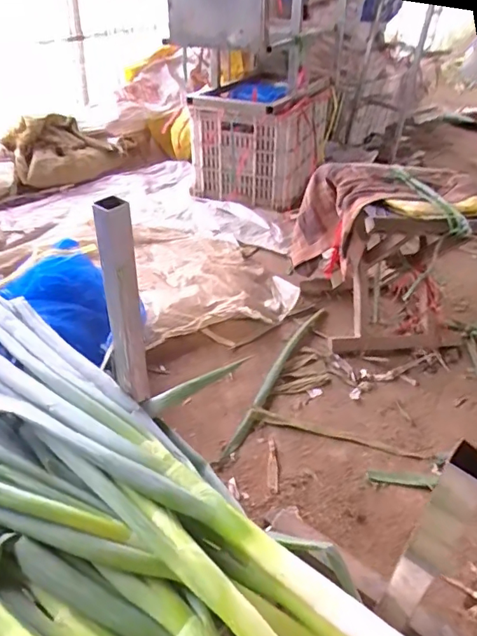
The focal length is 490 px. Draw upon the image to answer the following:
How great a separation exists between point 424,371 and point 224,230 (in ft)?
2.377

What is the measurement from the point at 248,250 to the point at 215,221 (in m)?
0.195

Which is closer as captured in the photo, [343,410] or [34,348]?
[34,348]

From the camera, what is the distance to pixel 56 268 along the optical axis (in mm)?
944

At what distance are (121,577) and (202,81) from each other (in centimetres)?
170.5

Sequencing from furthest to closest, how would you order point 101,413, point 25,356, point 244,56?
point 244,56, point 25,356, point 101,413

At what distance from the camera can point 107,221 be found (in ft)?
1.475

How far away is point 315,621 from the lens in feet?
1.303

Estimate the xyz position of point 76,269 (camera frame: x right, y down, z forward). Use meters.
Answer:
(-0.320, -0.096, 0.963)

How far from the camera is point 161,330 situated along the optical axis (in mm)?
1025

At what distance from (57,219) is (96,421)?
43.53 inches

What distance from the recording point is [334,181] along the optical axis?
1017mm

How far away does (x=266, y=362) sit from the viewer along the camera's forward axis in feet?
3.316

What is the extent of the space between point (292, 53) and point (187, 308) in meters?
0.844

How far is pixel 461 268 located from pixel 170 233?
0.858 meters

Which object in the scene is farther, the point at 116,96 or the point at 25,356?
the point at 116,96

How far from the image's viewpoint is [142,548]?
1.401ft

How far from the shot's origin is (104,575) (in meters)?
0.421

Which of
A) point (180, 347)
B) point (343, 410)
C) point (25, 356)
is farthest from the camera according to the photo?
point (180, 347)

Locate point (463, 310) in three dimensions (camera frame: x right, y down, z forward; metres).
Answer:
(0.573, -0.020, 1.244)

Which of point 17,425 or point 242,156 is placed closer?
point 17,425

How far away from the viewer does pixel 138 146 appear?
1.781 meters

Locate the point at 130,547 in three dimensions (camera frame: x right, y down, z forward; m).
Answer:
(-0.095, 0.202, 0.429)
